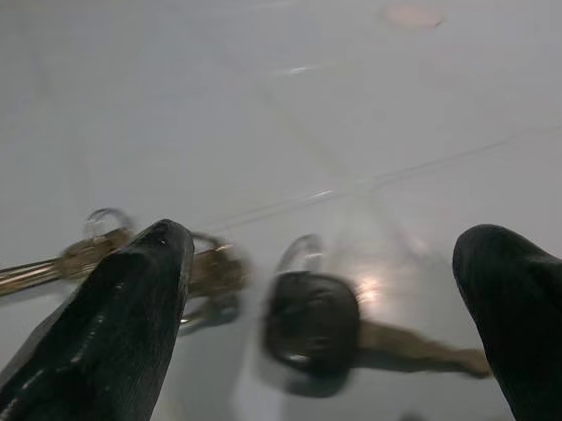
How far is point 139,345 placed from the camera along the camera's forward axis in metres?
0.07

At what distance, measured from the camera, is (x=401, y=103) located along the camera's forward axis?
23.2cm

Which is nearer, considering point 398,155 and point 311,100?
point 398,155

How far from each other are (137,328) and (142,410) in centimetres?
1.7

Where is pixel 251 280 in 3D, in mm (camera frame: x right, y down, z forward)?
(-10, 25, 145)

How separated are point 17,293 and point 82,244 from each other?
1.02 inches

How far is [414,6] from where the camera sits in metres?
0.34

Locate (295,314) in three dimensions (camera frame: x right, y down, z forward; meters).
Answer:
(0.004, 0.033, 0.129)

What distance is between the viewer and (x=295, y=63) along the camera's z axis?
266mm

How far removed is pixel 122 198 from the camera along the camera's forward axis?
17.7cm

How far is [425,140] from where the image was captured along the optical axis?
0.681 feet

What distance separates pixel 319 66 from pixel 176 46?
0.10 m

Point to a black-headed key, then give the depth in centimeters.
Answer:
(315, 325), 12.6 centimeters

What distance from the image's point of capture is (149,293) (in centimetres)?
7.2

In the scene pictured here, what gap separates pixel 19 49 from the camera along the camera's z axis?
0.28m

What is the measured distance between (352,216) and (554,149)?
0.12 meters

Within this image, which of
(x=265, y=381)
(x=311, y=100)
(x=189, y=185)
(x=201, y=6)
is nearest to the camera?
(x=265, y=381)

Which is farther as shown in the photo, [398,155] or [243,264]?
[398,155]
